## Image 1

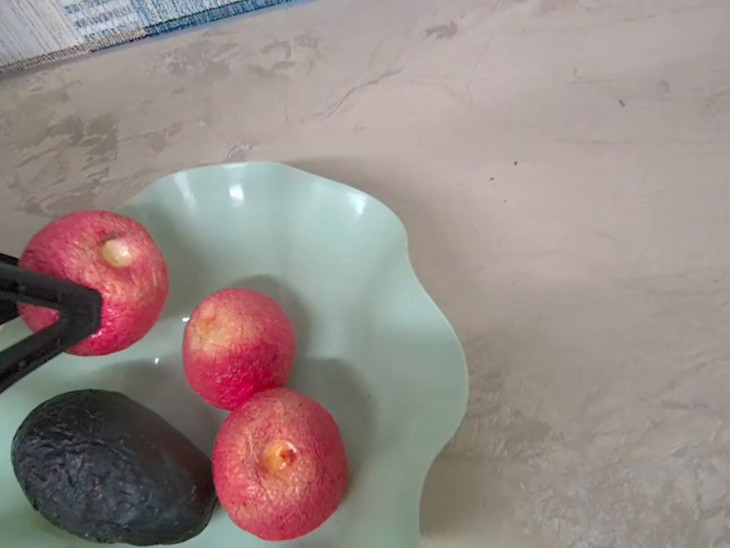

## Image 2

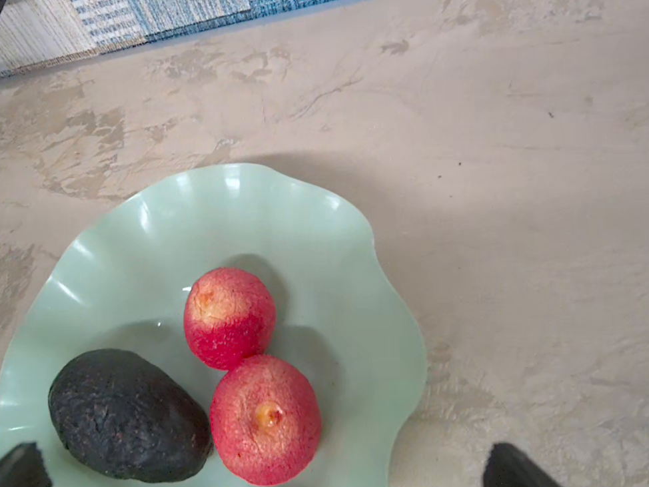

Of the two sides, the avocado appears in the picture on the left.
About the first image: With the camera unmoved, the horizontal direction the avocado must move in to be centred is right.
